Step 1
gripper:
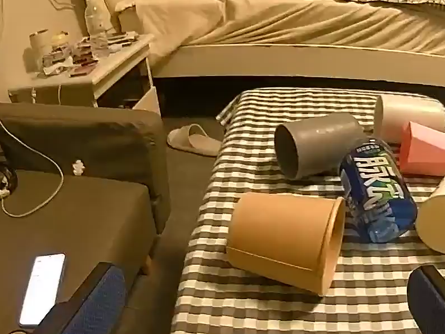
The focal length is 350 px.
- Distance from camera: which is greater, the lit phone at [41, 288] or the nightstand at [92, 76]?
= nightstand
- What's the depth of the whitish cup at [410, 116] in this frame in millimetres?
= 458
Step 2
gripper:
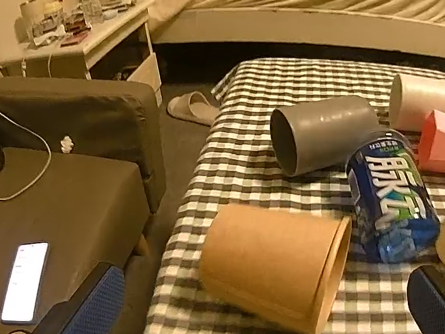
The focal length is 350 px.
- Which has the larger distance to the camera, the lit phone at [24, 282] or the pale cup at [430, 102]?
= lit phone
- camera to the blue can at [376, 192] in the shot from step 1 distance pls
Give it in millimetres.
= 322
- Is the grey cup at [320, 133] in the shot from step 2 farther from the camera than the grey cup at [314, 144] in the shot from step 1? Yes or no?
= no
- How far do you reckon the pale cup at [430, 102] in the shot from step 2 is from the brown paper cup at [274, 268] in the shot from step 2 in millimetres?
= 288
